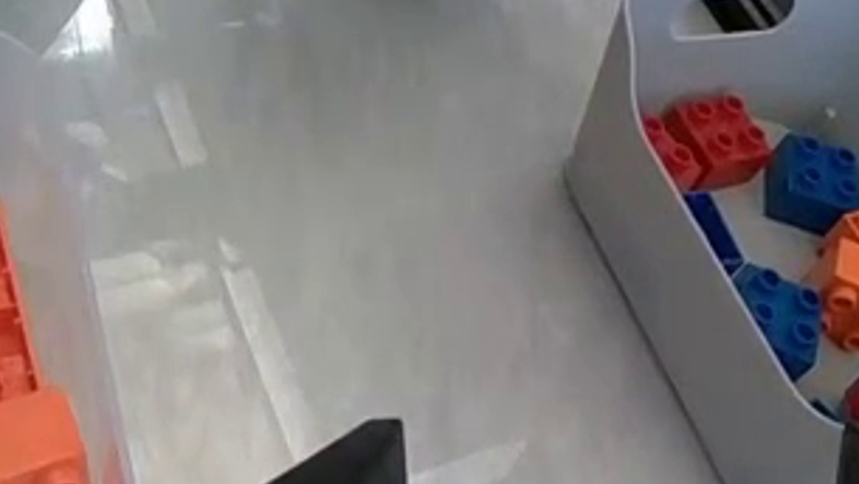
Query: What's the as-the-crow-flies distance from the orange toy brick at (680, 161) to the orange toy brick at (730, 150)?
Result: Somewhere around 1.0 in.
